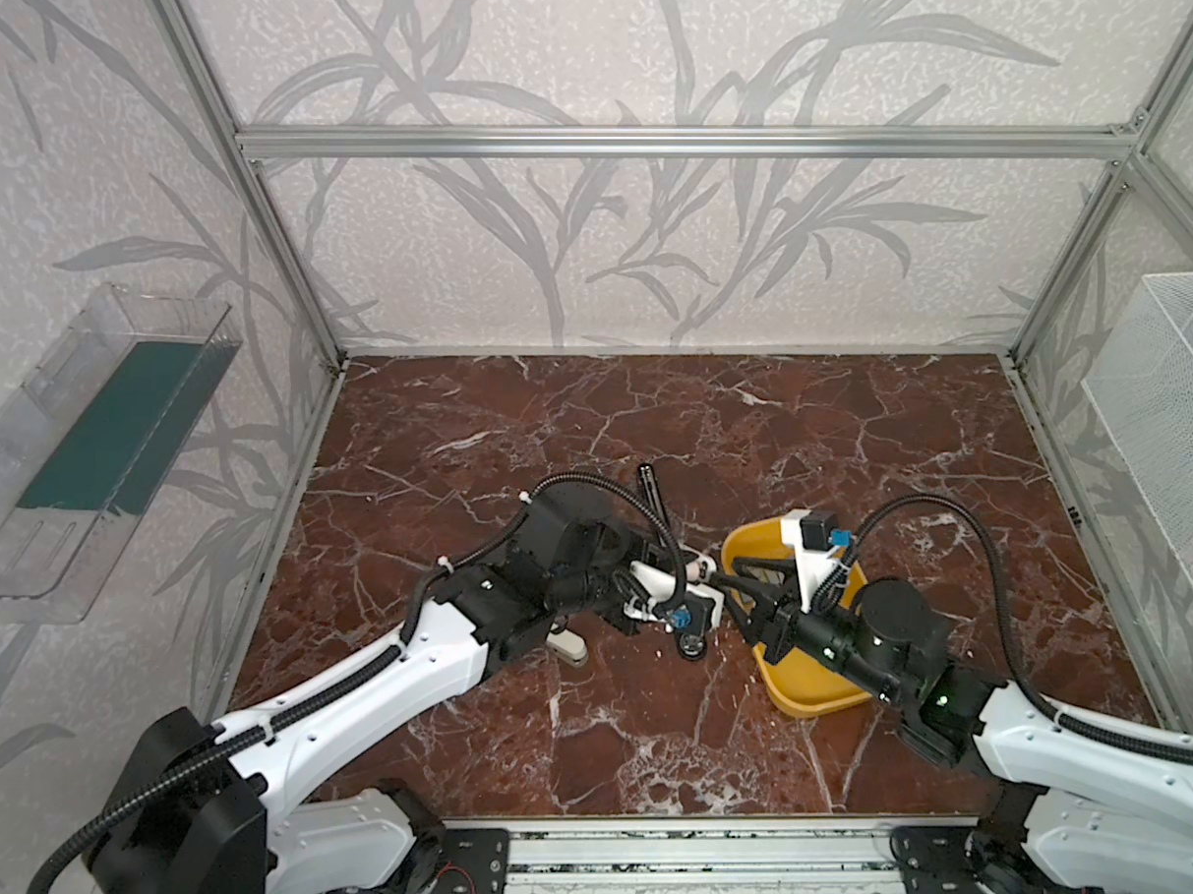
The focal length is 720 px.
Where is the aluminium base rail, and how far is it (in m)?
(449, 865), 0.748 m
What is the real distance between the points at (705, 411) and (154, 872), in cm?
87.8
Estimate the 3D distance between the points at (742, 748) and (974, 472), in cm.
54.8
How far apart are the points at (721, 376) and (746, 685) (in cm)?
51.5
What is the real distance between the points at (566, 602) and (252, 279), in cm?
72.8
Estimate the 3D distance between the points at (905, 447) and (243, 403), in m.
0.976
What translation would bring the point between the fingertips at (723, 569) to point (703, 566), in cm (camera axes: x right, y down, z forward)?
-2.0, -0.2, 0.6
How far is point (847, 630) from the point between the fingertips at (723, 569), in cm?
14.6
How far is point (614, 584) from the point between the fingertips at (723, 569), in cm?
14.7
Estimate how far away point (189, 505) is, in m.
0.907
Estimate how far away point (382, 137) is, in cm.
94.8
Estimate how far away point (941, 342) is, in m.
1.287
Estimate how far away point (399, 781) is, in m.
0.690
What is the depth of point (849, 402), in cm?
118.3
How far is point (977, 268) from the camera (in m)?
1.166
